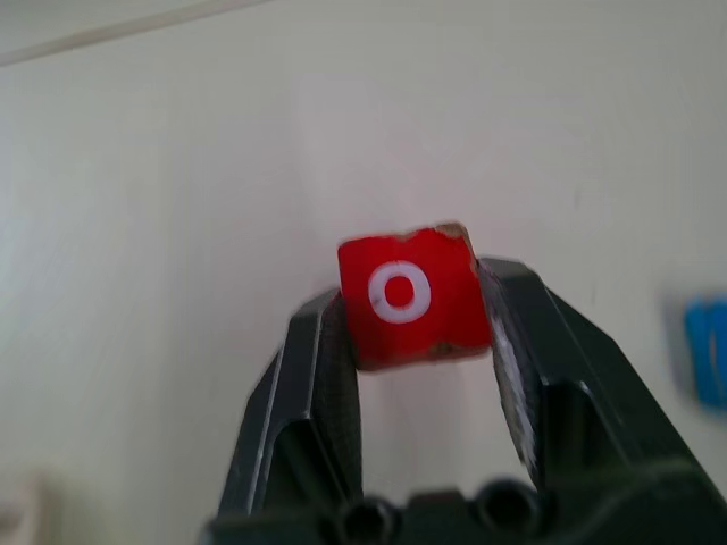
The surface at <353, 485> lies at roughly 7.2 cm from the camera.
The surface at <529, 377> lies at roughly 6.7 cm from the camera.
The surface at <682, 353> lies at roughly 13.1 cm from the camera.
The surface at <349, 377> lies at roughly 9.3 cm from the camera.
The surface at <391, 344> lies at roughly 9.8 cm from the camera.
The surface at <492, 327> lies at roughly 9.0 cm from the camera.
